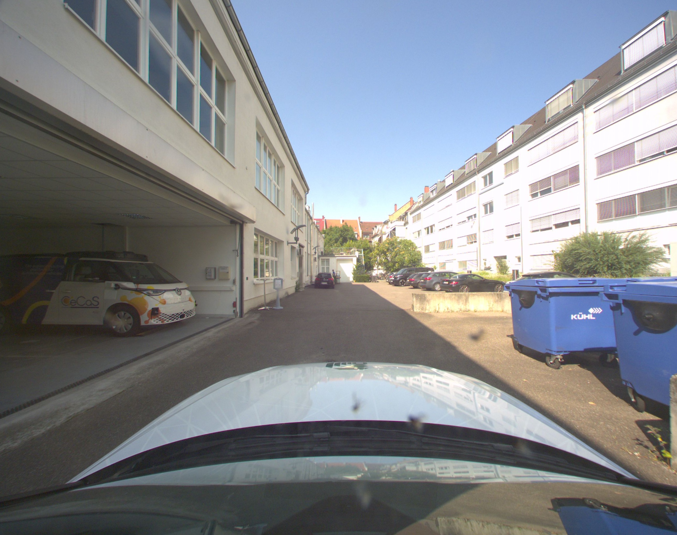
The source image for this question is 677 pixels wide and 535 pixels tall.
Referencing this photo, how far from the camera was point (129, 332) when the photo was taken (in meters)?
5.87

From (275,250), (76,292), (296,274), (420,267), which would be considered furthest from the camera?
(420,267)

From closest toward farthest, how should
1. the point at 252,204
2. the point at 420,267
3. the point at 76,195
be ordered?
the point at 76,195 → the point at 252,204 → the point at 420,267

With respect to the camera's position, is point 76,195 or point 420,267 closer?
point 76,195

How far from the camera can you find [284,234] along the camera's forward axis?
14.3 metres

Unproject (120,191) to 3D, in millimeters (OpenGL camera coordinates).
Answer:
(-4458, 1470, -5056)

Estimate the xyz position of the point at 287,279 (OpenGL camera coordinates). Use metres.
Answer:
(-3.36, -0.77, -15.19)

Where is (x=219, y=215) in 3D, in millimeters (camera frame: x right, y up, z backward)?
(-3800, 1518, -7790)

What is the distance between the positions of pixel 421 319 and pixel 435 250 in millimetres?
34803

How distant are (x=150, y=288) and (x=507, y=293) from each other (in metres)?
7.83

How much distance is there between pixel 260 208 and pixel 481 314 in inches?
359

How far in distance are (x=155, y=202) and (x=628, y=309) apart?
26.7 ft

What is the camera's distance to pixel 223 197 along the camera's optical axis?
6393 millimetres

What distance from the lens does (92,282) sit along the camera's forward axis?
19.6 ft

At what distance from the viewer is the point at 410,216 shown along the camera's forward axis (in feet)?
164

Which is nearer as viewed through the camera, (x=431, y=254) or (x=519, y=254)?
(x=519, y=254)

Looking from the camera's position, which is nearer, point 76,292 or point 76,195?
point 76,195

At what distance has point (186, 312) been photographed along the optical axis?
23.2 ft

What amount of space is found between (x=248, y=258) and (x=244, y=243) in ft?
1.93

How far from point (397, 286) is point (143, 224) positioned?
22.2 m

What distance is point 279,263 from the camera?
566 inches

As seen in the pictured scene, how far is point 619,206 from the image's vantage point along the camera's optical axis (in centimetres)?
1768

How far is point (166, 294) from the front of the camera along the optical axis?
6438 millimetres
